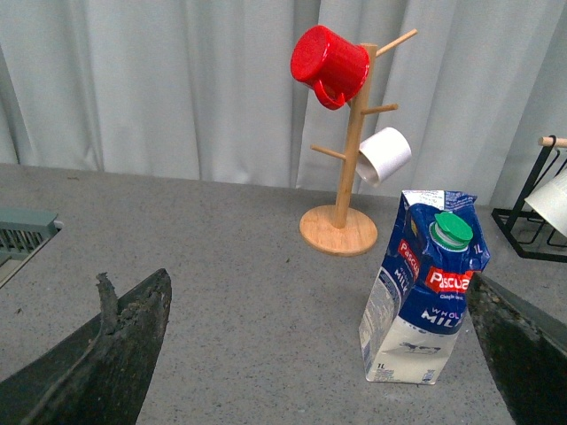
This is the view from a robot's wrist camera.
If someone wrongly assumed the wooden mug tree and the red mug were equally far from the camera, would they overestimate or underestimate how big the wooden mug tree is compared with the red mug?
underestimate

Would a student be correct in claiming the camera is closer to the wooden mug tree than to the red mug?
no

